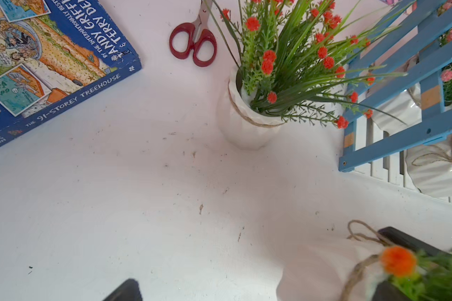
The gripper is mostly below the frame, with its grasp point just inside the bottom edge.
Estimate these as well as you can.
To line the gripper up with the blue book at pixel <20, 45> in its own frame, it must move 8 cm up.
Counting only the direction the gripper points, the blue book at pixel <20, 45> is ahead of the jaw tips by 20 cm.
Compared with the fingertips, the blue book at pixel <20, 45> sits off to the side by 24 cm left.
